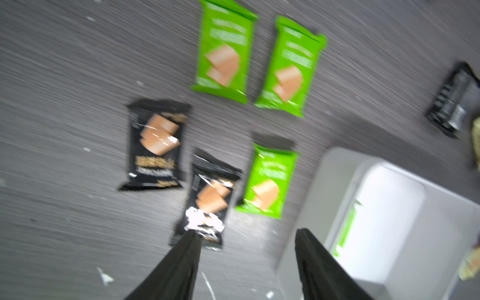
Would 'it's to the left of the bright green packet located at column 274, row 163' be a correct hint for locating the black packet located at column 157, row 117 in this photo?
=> Yes
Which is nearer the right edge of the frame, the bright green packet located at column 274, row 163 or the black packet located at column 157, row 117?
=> The bright green packet
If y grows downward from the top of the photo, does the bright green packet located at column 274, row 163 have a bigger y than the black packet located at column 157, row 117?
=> Yes
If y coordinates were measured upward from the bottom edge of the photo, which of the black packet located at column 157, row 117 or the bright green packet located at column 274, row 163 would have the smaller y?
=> The bright green packet
